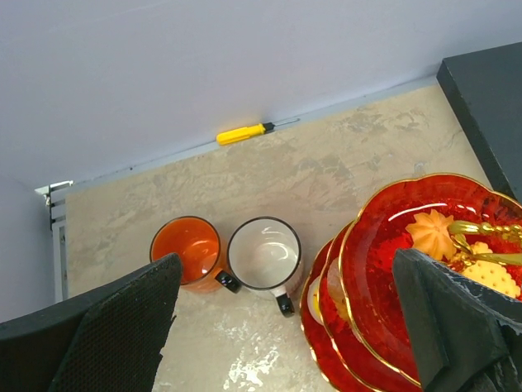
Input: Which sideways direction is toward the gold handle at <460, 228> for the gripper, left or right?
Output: Right.
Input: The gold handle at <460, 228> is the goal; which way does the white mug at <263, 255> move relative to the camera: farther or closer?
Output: Closer.
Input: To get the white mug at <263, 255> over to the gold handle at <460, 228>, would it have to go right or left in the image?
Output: Right.
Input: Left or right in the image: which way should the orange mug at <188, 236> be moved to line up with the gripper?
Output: Right.
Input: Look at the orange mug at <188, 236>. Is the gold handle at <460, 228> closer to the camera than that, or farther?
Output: Closer.
